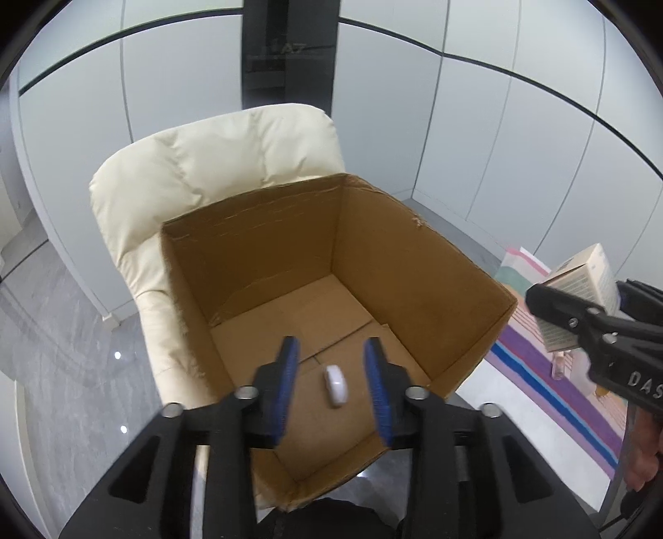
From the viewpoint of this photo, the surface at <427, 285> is 12 in away.
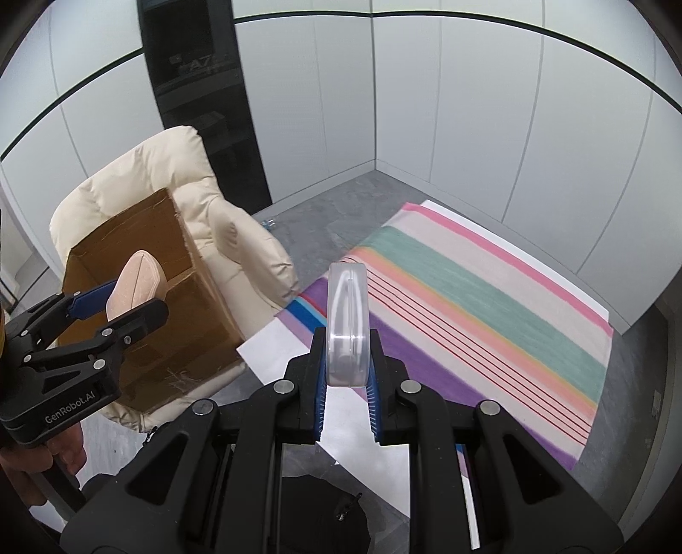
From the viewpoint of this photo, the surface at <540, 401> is 11 in away.
